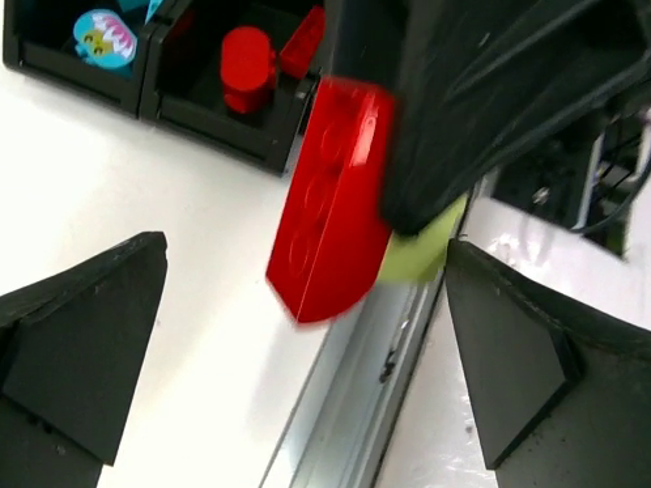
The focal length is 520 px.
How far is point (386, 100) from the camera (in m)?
0.123
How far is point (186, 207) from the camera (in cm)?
39.3
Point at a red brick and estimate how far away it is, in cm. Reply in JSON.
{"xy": [331, 200], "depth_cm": 13.0}
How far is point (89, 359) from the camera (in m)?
0.104
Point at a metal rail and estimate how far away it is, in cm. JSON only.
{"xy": [361, 398], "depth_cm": 35.4}
